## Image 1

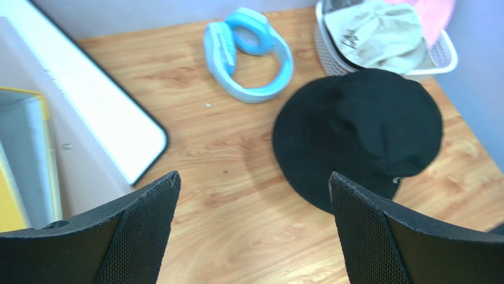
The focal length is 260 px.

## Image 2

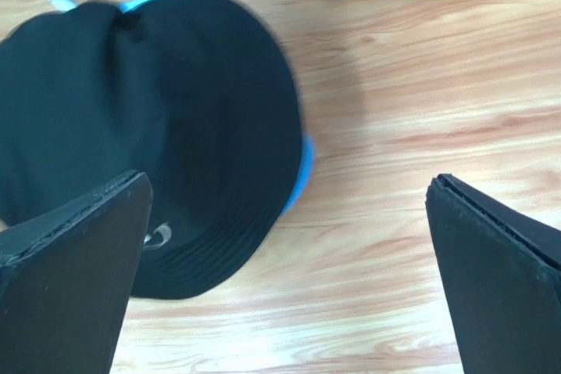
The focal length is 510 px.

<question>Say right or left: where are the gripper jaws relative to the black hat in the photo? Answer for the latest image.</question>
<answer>right</answer>
